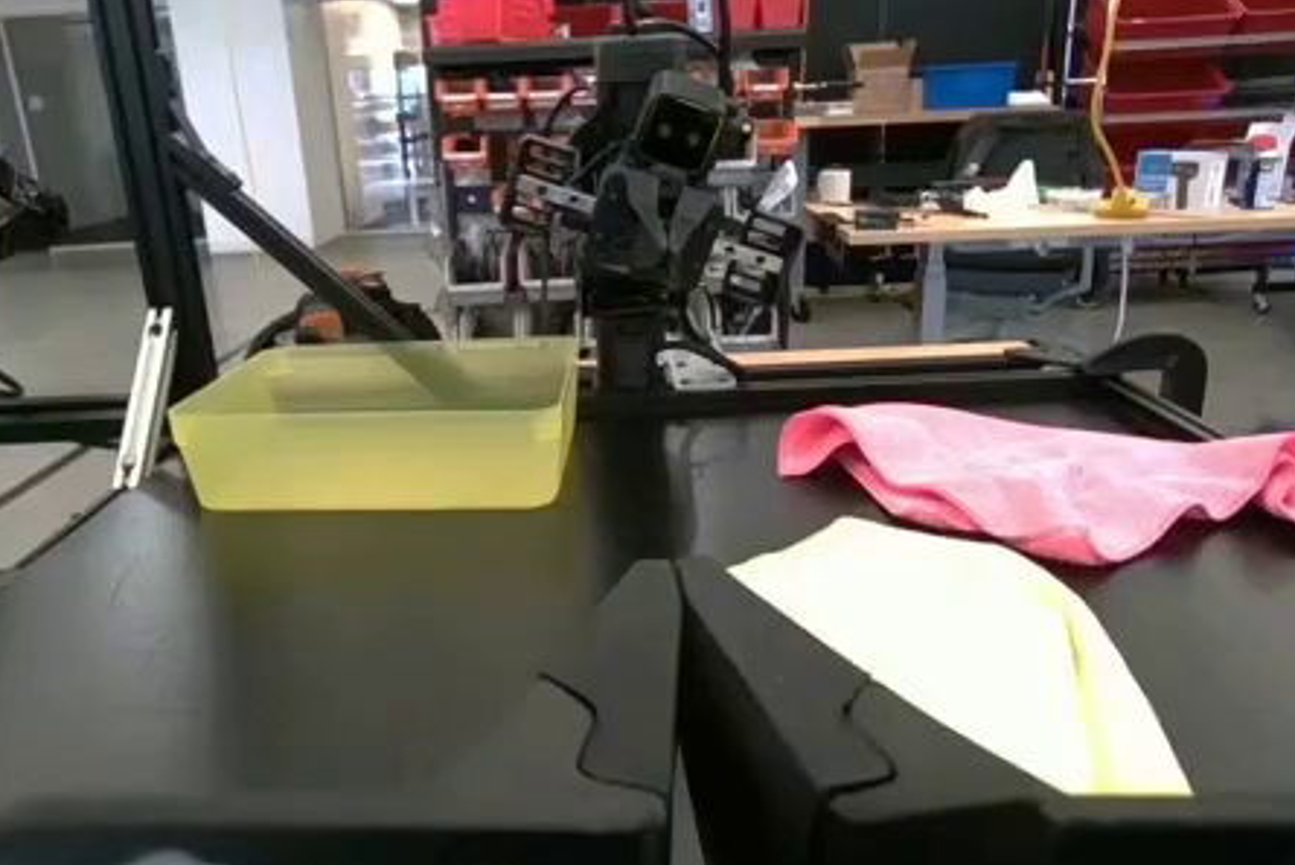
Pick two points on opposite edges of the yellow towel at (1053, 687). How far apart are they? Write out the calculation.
True size ~ 19.6 cm
Edges: (821, 532), (1182, 773)
Apparent size = sqrt((1182 - 821)**2 + (773 - 532)**2) = 434 px
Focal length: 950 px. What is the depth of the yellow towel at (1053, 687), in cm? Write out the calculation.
Distance from the camera = focal length * true size / apparent size = 950 * 19.6 / 434 = 42.9 cm
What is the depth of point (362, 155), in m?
4.539
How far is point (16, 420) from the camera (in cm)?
77.4
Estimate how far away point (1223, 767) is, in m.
0.343
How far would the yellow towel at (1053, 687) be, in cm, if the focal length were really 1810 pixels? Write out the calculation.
Distance from the camera = focal length * true size / apparent size = 1810 * 19.6 / 434 = 81.7 cm
